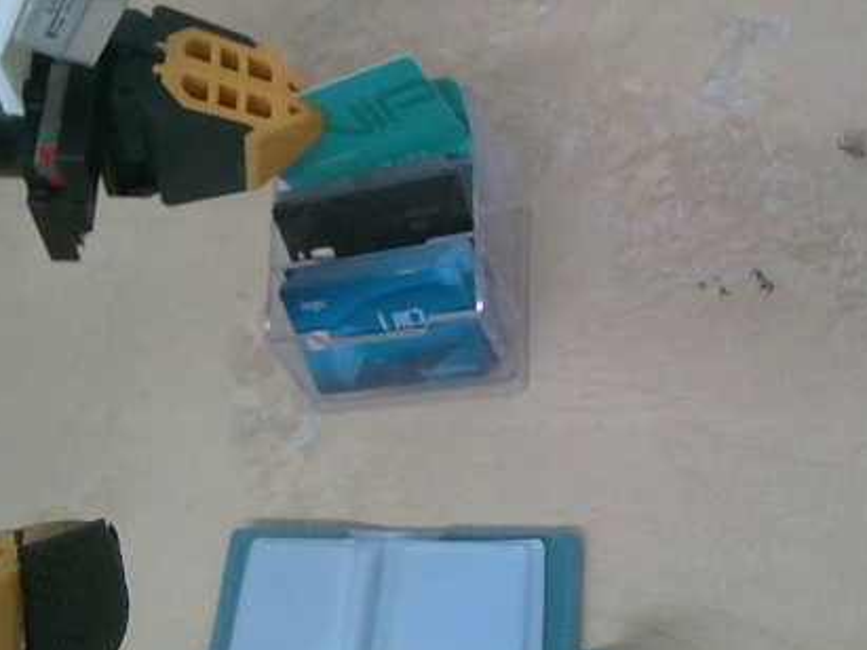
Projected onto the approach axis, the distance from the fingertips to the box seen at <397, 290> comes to 24 cm.
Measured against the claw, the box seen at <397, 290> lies left.
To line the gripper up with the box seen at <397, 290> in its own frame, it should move 5 cm left and 9 cm down.
